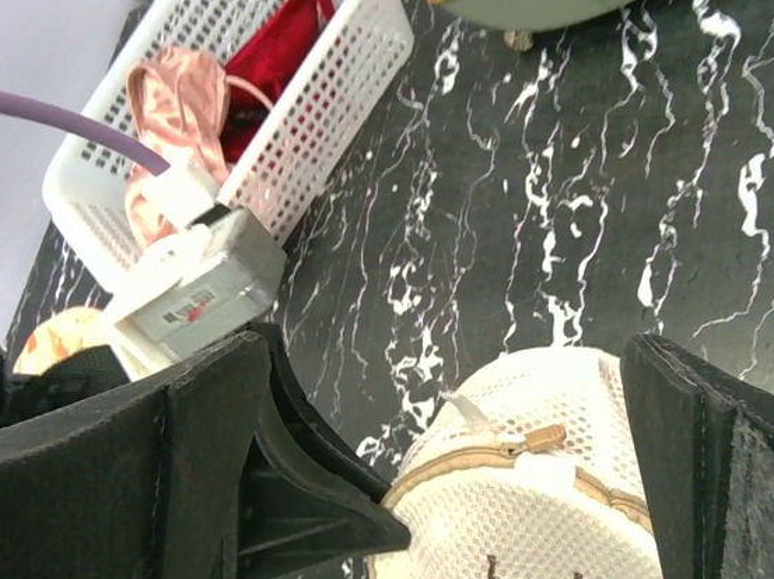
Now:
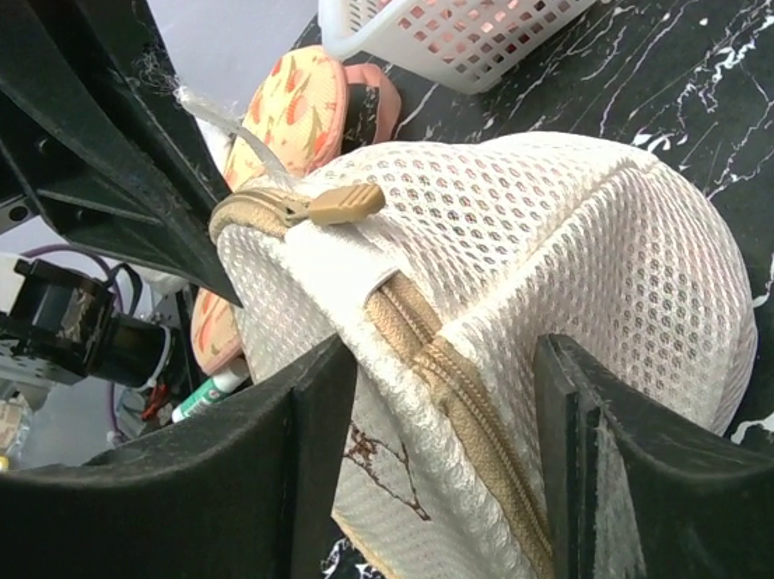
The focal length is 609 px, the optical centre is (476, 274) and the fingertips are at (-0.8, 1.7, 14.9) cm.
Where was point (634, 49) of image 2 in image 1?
[359, 218]
